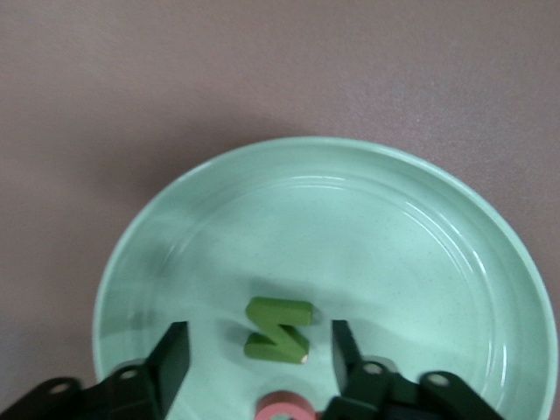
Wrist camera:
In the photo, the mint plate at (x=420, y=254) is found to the right of the gripper.
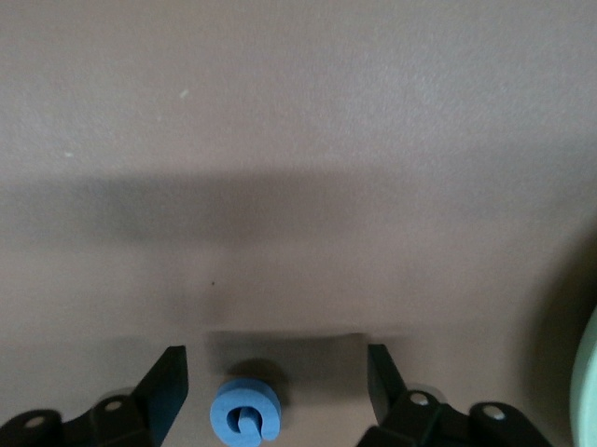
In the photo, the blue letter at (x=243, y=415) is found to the left of the gripper.
